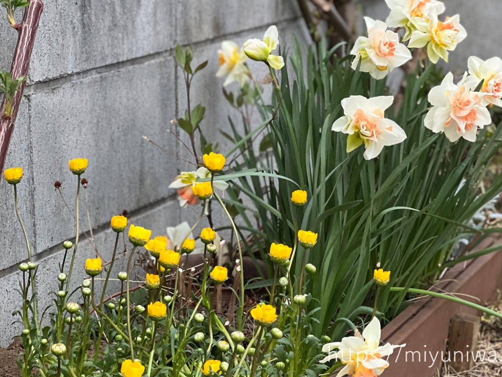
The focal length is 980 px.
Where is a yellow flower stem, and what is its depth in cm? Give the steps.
Location: (29, 256)
Edge pixels: (14, 184), (38, 334)
Size in pixels = √((38 − 14)² + (334 − 184)²) = 152 px
Actual size ≈ 14.2 cm
Depth = focal length × actual size / size in pixels = 980 × 14.2 / 152 = 91.6 cm
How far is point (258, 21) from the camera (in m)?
1.507
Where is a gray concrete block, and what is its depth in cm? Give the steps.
Location: (106, 146)
Edge pixels: (37, 249), (168, 57)
Size in pixels = √((168 − 37)² + (249 − 57)²) = 232 px
Actual size ≈ 27.6 cm
Depth = focal length × actual size / size in pixels = 980 × 27.6 / 232 = 116.6 cm
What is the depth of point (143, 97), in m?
1.230
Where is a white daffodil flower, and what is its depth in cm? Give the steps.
Location: (368, 124)
Edge pixels: (341, 105), (396, 144)
Size in pixels = √((396 − 341)² + (144 − 105)²) = 67 px
Actual size ≈ 6.6 cm
Depth = focal length × actual size / size in pixels = 980 × 6.6 / 67 = 96.5 cm
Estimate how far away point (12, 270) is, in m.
1.051
